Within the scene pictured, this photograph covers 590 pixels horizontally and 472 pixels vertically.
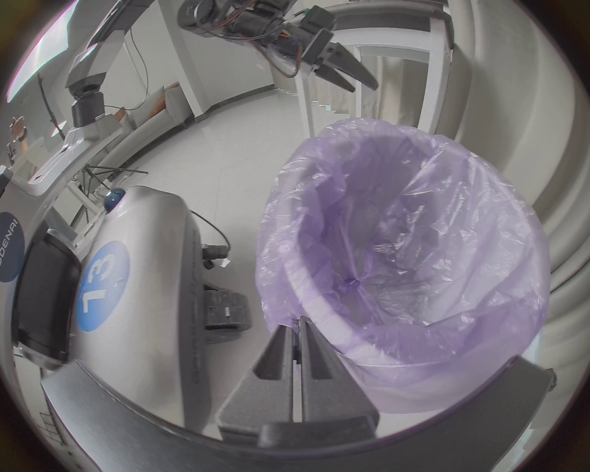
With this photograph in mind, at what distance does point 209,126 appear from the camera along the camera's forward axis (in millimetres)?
1289

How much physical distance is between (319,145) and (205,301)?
0.227 metres

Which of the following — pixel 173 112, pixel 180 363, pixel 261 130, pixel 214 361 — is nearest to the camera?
pixel 180 363

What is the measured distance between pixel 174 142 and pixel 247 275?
195.7cm

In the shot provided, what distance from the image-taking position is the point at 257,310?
0.296 metres

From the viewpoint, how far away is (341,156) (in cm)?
12.5

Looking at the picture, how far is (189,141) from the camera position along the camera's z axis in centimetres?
115.0

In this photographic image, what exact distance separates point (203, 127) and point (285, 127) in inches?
47.83

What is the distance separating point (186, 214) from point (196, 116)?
7.658 feet

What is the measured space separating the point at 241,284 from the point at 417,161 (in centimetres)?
36.6

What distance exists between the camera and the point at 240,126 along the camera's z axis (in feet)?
3.287

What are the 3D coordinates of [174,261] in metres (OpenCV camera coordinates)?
(-0.119, 0.024, 0.134)

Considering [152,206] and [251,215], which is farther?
[251,215]

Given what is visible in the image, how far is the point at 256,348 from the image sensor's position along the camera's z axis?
0.830 ft

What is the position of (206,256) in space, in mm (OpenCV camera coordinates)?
(-163, 37, 270)

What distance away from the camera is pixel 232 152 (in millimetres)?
744

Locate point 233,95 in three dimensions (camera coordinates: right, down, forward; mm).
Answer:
(-964, -2192, 1868)

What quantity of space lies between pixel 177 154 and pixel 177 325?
146.3 cm

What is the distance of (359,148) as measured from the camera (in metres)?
0.126

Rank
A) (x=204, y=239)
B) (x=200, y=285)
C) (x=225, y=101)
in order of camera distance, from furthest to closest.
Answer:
(x=225, y=101) > (x=204, y=239) > (x=200, y=285)

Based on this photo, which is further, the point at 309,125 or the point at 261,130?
the point at 261,130

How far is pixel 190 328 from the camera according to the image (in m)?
0.120

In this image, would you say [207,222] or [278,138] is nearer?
[207,222]
